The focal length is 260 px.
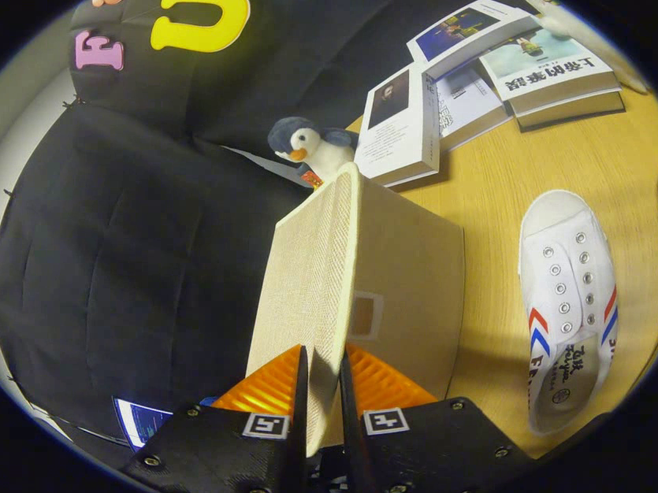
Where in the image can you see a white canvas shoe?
[566, 294]

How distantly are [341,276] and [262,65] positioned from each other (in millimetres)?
769

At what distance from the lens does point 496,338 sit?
0.211 m

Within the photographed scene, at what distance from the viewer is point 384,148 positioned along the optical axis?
37.5 cm

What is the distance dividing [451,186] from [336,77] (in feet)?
1.737

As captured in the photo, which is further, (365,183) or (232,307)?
(232,307)

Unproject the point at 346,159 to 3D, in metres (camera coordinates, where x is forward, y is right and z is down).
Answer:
(0.496, 0.036, -0.202)

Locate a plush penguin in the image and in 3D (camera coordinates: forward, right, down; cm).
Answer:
(308, 145), at (46.1, -3.8, -22.3)

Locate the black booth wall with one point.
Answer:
(122, 247)

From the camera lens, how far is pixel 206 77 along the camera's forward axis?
609mm

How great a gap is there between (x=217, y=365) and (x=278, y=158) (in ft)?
3.566

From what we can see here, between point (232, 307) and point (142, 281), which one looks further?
point (232, 307)

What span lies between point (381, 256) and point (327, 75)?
679mm

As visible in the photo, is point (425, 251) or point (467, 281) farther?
point (467, 281)

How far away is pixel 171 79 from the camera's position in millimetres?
599

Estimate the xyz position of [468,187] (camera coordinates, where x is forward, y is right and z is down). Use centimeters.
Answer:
(30.7, 19.0, -9.0)

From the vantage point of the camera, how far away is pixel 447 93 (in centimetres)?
32.1

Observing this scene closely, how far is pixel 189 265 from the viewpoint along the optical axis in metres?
0.935

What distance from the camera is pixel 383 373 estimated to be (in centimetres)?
10.6

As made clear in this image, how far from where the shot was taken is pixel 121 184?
0.799 metres

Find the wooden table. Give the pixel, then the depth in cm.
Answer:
(501, 183), 25.9 cm

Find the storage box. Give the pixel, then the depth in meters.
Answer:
(411, 294), 0.208 meters
